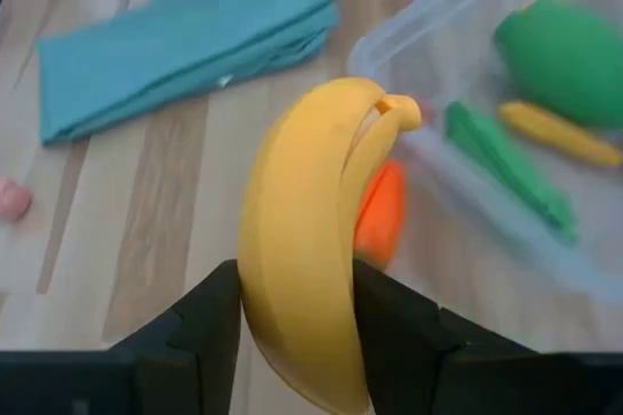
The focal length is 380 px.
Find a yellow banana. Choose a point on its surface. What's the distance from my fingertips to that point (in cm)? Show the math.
Where the fingertips would meet: pixel (294, 273), depth ≈ 10.9 cm
Yellow banana: pixel (318, 161), depth ≈ 9.2 cm
Ahead = object depth - fingertip depth = 9.2 - 10.9 = -1.7 cm
Right of the fingertips ≈ 0.4 cm
Down from the fingertips ≈ -3.0 cm
Distance = sqrt(ahead^2 + right^2 + down^2) = sqrt((-1.7)^2 + 0.4^2 + (-3.0)^2) = 3.5 cm
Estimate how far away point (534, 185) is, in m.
0.19
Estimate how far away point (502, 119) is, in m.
0.24
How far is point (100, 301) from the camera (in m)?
0.23
